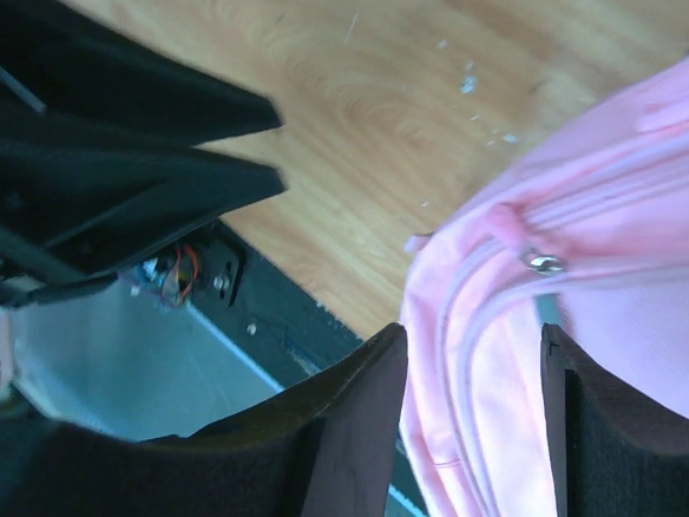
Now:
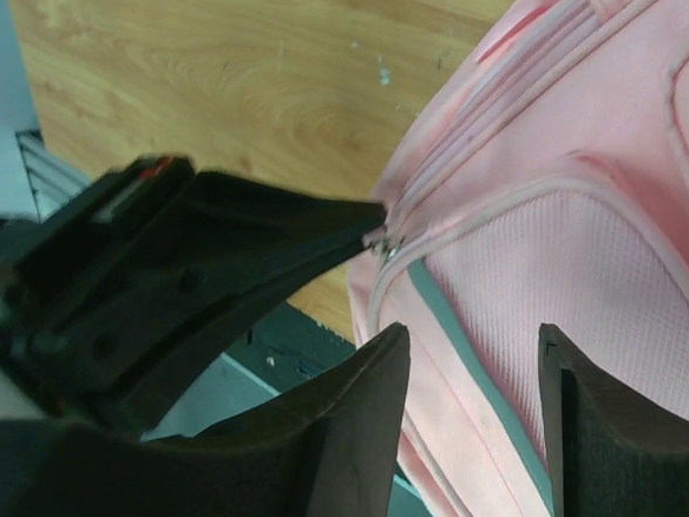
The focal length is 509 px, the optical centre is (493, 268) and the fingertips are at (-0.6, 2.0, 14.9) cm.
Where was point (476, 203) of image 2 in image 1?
[620, 261]
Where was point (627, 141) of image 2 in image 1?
out of view
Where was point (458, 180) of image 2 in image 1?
[579, 233]
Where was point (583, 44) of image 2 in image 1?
out of view
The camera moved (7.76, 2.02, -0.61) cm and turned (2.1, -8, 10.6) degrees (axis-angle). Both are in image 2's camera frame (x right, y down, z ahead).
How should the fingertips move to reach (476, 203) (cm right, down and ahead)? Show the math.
Same point in image 1: (620, 261)
Lens distortion: small
Corrected for the turn = (620, 261) rotated by (-2.1, 8, -10.6) degrees = (696, 249)
Disparity in x = 696 - 476 = 220 px
Pixels from centre = 696 - 493 = 203 px
Depth = (focal length * move right - pixels from centre * move ahead) / disparity = (509 * 7.76 - 203 * (-0.61)) / 220 = (3949.84 - (-123.83)) / 220 = 4073.67 / 220 = 18.5 cm
Right of the camera = (x - centre x) * depth / focal length = (476 - 493) * 18.5 / 509 = -0.6 cm
Down from the camera = (y - centre y) * depth / focal length = (203 - 268) * 18.5 / 509 = -2.4 cm
From the fingertips = (right, down, depth) - fingertips = (-0.6, -2.4, 18.5) - (-0.6, 2.0, 14.9) = (0.0, -4.4, 3.6) cm
Would the fingertips close on that exact spot? no
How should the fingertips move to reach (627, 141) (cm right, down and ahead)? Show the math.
Same point in image 1: out of view, so can't triangulate
Depth by eye ≈ 16.2 cm
Right of the camera = (x - centre x) * depth / focal length = (627 - 493) * 16.2 / 509 = 4.3 cm
Down from the camera = (y - centre y) * depth / focal length = (141 - 268) * 16.2 / 509 = -4.0 cm
From the fingertips = (right, down, depth) - fingertips = (4.3, -4.0, 16.2) - (-0.6, 2.0, 14.9) = (4.9, -6.0, 1.3) cm
Would the fingertips close on that exact spot? no
